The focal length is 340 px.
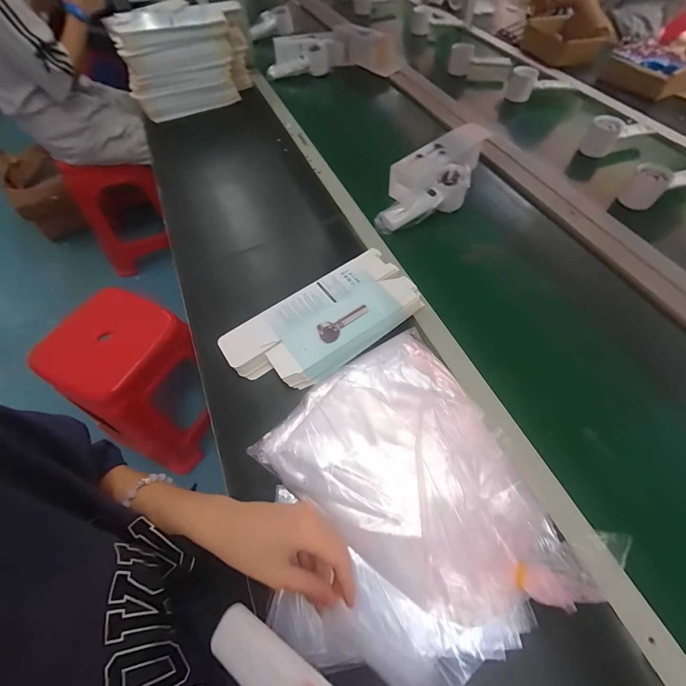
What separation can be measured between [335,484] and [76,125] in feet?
4.09

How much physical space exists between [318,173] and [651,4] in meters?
1.16

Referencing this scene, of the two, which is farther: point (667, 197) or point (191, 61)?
point (667, 197)

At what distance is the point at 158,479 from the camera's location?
35.6 cm

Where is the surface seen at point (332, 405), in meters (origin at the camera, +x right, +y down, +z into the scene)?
(-0.012, 0.071, 0.388)

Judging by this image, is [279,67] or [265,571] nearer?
[265,571]

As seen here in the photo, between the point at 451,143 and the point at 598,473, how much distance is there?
0.79 m

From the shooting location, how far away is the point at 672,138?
0.66 metres

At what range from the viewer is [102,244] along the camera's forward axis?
56.01 inches

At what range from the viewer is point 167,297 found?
140.0 centimetres

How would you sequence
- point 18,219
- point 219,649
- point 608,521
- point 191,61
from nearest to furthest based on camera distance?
point 219,649, point 191,61, point 608,521, point 18,219

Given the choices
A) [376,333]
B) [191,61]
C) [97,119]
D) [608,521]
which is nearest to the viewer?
[376,333]

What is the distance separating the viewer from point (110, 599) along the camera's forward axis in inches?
9.29

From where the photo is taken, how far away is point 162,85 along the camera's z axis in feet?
2.34

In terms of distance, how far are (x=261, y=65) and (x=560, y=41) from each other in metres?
0.82

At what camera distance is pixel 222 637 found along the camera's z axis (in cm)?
25.5

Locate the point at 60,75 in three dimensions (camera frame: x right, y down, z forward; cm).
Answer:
(-72.3, -68.6, 86.5)

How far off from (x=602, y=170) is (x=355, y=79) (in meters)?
0.65

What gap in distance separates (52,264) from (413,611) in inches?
68.43

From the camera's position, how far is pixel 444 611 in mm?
315

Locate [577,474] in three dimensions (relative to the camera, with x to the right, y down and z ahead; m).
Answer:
(0.561, 0.314, 0.807)

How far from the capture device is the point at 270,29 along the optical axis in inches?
38.45

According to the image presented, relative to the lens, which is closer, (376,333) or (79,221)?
(376,333)
